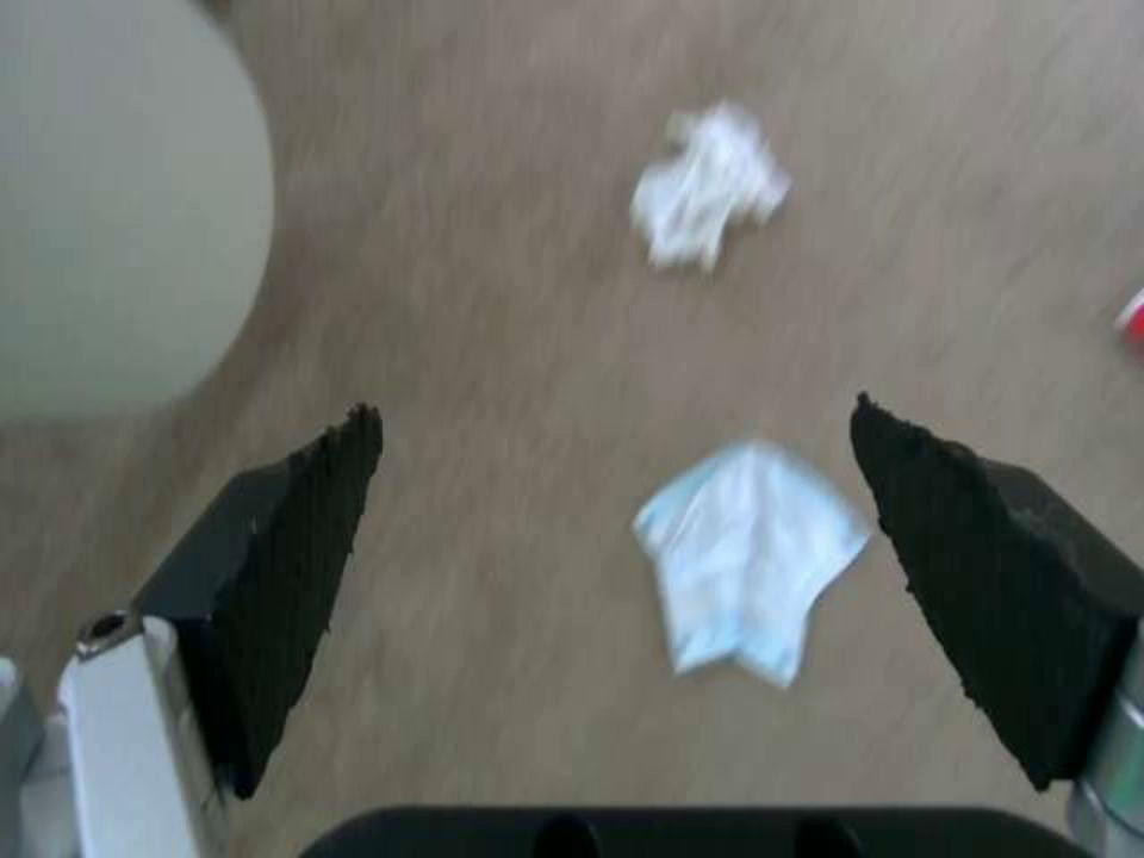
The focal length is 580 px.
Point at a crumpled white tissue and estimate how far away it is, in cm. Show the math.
Position in the image: (710, 197)
Endpoints: (643, 237), (760, 132)
Apparent size = √((760 − 643)² + (237 − 132)²) = 157 px
Real size ≈ 11.6 cm
Depth = focal length × real size / apparent size = 580 × 11.6 / 157 = 42.9 cm
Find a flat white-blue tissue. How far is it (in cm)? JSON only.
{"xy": [751, 555], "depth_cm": 36.4}
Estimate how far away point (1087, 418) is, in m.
0.354
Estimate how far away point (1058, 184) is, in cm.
39.9
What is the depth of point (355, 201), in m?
0.541
